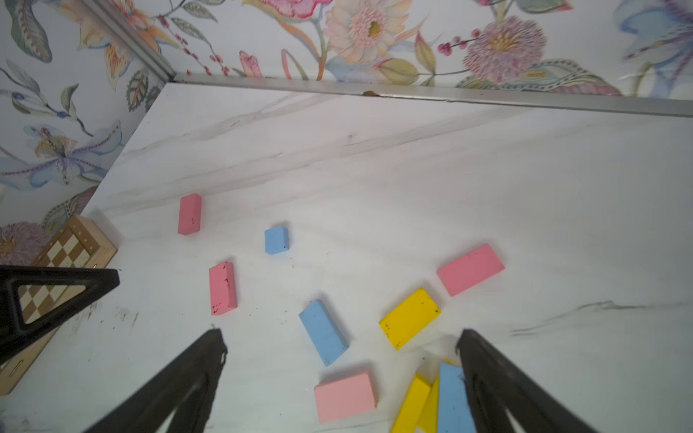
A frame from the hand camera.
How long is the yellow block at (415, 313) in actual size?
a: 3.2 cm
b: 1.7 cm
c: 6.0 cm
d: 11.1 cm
c
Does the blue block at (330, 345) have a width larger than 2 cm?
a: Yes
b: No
a
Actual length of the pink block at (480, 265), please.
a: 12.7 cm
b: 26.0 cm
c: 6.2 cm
c
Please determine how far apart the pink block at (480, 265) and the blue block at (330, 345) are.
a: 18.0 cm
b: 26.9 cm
a
